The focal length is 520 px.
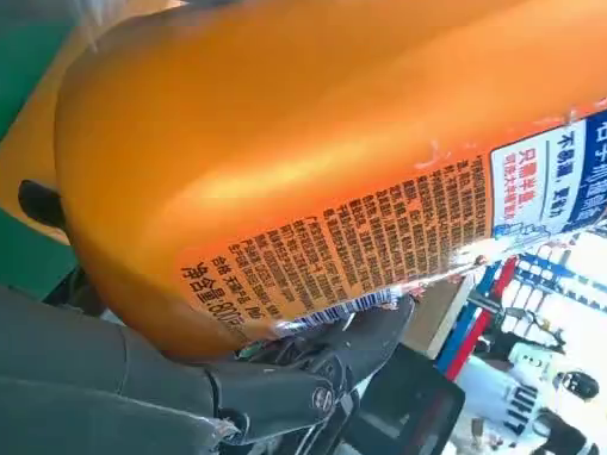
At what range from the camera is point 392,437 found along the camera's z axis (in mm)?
1607

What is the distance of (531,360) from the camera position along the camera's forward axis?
11.194 feet

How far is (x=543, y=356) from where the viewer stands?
3.407 meters

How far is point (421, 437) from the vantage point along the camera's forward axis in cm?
160.6

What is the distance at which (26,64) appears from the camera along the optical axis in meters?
0.245

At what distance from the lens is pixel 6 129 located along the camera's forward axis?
0.819 ft

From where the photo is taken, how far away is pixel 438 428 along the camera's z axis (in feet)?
5.313

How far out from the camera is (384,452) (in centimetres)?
158.6

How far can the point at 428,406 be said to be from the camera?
165.0 centimetres

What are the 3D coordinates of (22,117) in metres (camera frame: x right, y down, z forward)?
(-0.134, -0.052, 0.240)
